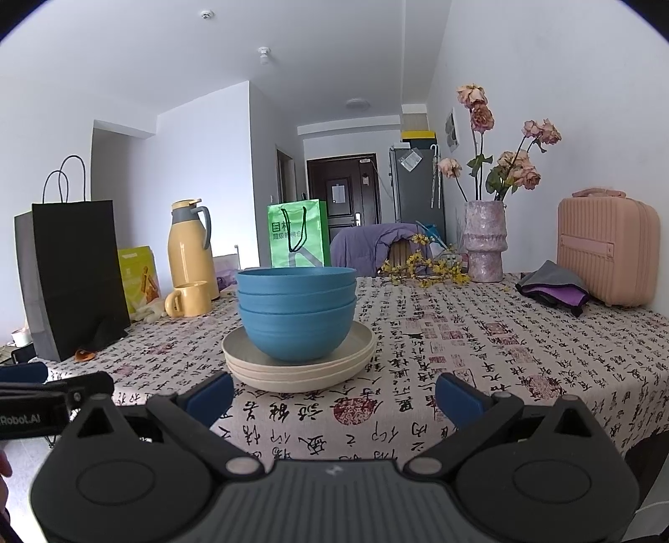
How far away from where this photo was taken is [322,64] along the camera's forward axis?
2.584 metres

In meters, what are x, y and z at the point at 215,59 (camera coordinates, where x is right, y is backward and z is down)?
(-1.178, -2.170, -2.359)

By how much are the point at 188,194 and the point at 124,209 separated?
3.831 feet

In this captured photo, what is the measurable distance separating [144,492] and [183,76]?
144.01 inches

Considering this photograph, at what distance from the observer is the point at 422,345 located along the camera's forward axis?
0.450 meters

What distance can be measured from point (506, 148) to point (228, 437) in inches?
65.58

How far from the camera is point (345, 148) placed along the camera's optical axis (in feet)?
15.864

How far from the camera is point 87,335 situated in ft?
1.719

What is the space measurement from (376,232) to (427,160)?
82.68 inches

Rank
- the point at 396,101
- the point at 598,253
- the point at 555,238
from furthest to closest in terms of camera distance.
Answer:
the point at 396,101, the point at 555,238, the point at 598,253

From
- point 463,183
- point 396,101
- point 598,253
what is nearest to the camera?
point 598,253

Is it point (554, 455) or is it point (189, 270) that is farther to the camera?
point (189, 270)

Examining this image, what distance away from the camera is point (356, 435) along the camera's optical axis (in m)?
0.291

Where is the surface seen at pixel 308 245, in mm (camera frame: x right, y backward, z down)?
(-84, -941, -172)

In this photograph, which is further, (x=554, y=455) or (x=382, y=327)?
(x=382, y=327)

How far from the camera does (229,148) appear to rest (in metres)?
2.963

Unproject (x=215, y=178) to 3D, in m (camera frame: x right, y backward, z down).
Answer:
(-1.337, -3.064, -1.364)

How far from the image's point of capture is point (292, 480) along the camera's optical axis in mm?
51

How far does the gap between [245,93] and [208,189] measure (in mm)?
1188

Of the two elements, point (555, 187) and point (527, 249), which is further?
point (527, 249)

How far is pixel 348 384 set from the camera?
356 millimetres

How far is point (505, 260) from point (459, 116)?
1315 millimetres

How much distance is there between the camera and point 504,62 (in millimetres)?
991
